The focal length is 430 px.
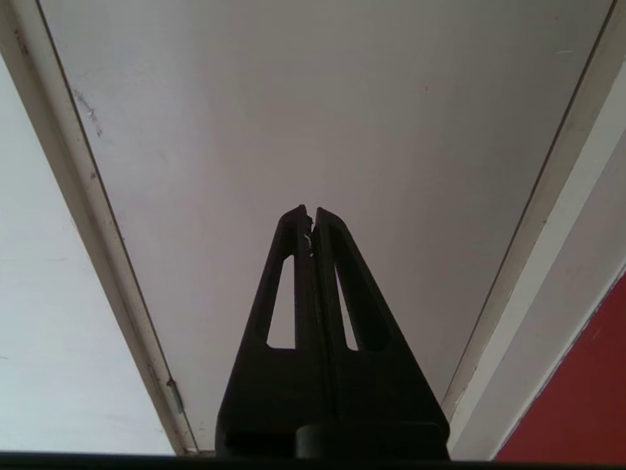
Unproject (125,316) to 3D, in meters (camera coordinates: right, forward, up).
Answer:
(-0.273, 0.590, -0.118)

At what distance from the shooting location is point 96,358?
628 millimetres

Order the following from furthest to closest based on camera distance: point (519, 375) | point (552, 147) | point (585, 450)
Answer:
point (519, 375), point (585, 450), point (552, 147)

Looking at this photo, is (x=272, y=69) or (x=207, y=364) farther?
(x=207, y=364)

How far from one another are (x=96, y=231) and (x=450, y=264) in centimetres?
45.7

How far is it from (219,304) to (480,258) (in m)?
0.362

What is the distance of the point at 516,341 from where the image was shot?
0.636 m

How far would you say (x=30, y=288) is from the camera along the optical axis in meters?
0.524

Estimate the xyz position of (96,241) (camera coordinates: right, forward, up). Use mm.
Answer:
(-269, 502, -8)

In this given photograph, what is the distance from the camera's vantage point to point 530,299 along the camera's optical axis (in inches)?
22.97

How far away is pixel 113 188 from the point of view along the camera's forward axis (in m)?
0.466

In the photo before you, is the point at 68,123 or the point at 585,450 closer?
the point at 68,123

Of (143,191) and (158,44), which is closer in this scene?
(158,44)

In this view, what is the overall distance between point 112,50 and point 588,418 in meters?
0.733

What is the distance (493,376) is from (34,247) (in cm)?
68.9

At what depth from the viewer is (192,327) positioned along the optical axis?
0.633 metres

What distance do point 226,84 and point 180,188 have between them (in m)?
0.133

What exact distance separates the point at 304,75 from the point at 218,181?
0.494 ft

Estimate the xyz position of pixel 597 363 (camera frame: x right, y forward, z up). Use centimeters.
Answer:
(37.2, 58.6, -16.9)

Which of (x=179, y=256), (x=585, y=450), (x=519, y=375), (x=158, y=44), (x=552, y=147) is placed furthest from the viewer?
(x=519, y=375)

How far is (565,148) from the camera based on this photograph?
1.572 feet

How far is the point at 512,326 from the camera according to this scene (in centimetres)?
62.6

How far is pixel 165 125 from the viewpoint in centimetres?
42.3
